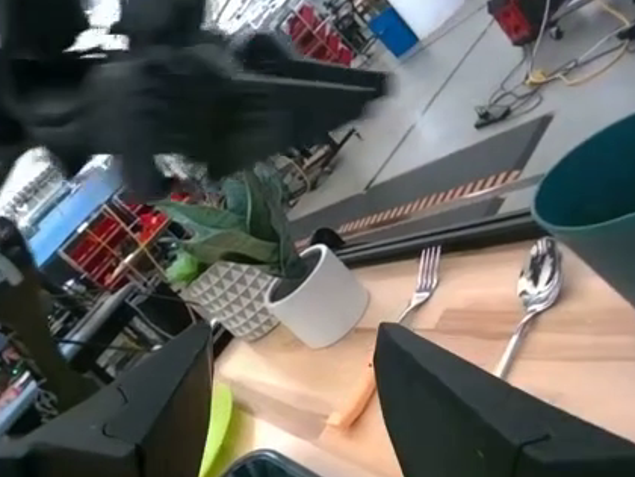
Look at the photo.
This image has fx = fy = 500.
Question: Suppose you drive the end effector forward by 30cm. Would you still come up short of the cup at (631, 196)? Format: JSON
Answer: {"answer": false}

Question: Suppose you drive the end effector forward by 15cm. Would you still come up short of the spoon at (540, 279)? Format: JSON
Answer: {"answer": true}

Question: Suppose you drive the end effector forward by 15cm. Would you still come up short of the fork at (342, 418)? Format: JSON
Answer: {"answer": true}

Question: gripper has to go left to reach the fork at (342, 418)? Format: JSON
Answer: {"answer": false}

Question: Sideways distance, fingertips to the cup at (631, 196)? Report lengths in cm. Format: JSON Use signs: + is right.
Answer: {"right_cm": 18.5}

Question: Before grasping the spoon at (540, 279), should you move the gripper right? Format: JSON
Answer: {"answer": true}

